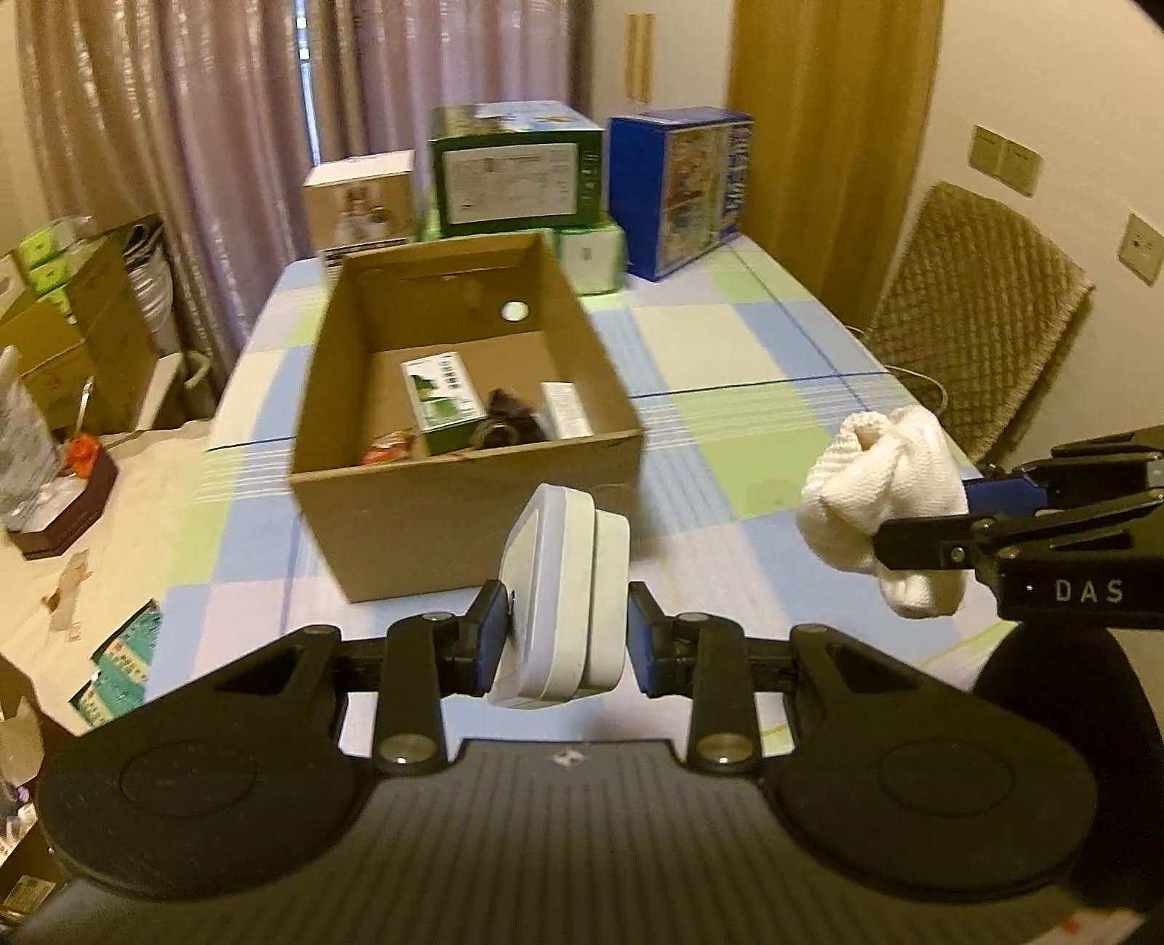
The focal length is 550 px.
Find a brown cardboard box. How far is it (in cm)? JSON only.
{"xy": [422, 523], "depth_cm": 32.0}
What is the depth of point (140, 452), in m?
0.847
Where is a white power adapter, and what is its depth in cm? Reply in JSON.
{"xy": [567, 552], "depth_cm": 13.8}
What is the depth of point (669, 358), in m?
0.598
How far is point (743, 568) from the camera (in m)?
0.398
